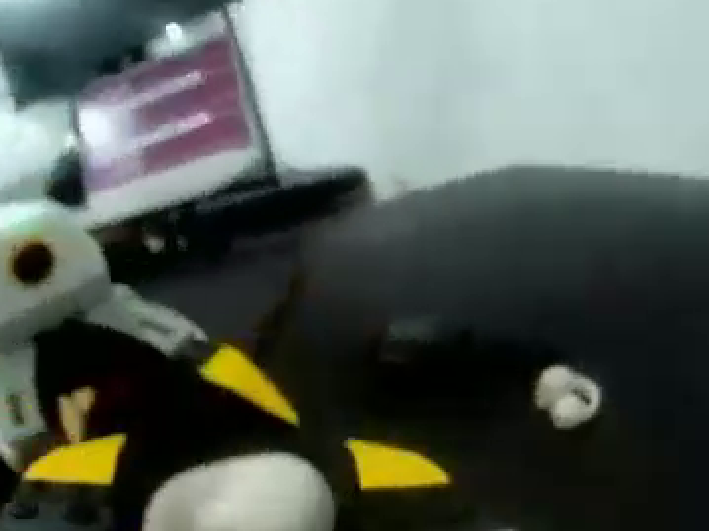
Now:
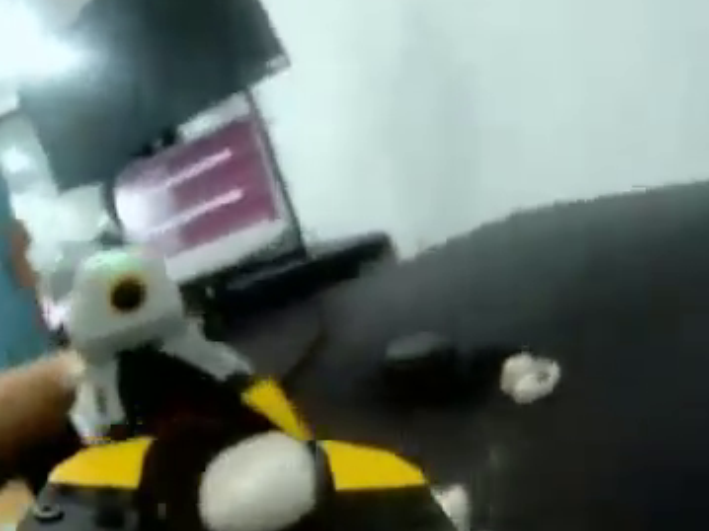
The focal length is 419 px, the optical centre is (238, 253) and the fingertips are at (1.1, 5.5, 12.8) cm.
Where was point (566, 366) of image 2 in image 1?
[605, 388]
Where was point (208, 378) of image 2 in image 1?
[152, 349]
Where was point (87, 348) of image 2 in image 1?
out of view
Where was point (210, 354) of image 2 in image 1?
[151, 321]
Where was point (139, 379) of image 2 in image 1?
[62, 363]
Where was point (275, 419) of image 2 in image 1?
[249, 395]
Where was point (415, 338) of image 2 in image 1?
[422, 319]
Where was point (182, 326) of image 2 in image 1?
[110, 294]
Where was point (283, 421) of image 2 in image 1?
[260, 396]
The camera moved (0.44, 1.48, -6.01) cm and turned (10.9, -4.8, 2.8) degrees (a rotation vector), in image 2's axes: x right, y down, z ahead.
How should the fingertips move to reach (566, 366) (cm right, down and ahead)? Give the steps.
In image 1: (605, 388)
Lens distortion: too large to triangulate
Depth ≈ 16.3 cm
Right of the camera ≈ 17.1 cm
Down from the camera ≈ 5.9 cm
From the fingertips = (right, down, depth) − fingertips = (17.1, 5.9, 16.3) − (1.1, 5.5, 12.8) = (16.0, 0.4, 3.5) cm
Would closing now pinch that exact spot? no
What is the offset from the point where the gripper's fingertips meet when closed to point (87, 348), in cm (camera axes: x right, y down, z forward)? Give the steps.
In image 1: out of view, so can't triangulate
Depth ≈ 25.1 cm
Right of the camera ≈ -9.6 cm
Down from the camera ≈ 6.1 cm
From the fingertips = (right, down, depth) − fingertips = (-9.6, 6.1, 25.1) − (1.1, 5.5, 12.8) = (-10.7, 0.6, 12.3) cm
Would closing now pinch that exact spot? no
